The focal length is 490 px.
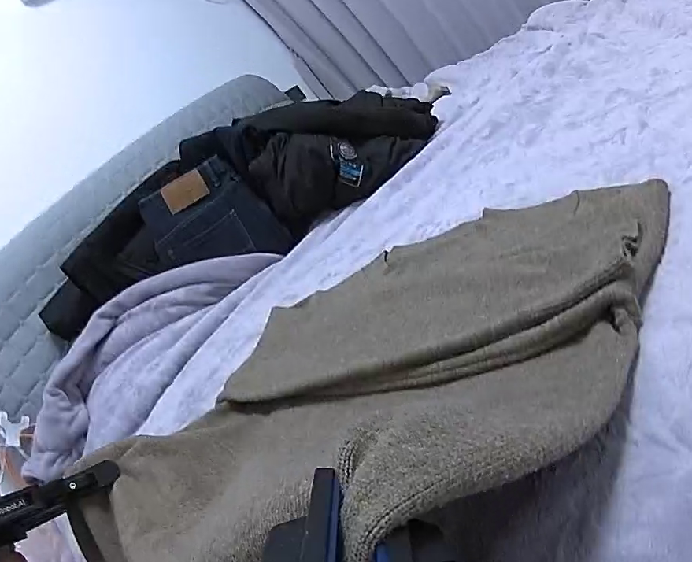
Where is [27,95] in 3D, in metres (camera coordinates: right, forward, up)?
(-1.120, 1.368, 0.715)

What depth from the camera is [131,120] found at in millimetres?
1627

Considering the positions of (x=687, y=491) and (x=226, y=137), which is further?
(x=226, y=137)

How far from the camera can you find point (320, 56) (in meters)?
2.277

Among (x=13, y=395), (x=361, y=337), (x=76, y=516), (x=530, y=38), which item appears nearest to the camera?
(x=76, y=516)

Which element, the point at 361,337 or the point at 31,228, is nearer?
the point at 361,337

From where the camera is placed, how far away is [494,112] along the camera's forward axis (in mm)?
716

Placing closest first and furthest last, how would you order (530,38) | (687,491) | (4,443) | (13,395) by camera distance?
(687,491) → (4,443) → (13,395) → (530,38)

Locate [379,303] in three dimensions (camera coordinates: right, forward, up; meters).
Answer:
(0.030, 0.435, -0.020)

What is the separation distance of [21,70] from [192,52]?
77.8 centimetres

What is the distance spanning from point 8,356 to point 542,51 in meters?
1.448

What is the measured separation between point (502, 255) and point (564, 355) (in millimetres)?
143

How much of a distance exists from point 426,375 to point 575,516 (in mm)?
151

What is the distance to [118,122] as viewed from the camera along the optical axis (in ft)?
5.205

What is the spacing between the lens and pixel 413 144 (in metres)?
0.863

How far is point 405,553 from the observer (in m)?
0.087

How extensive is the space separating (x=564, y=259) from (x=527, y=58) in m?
0.841

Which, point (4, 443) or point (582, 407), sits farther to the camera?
point (4, 443)

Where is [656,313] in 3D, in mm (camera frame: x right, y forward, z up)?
(162, 216, -11)

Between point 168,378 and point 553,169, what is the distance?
635mm

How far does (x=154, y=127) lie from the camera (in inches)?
62.08

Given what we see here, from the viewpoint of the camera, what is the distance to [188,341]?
790 mm

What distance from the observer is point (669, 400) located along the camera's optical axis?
0.553 ft
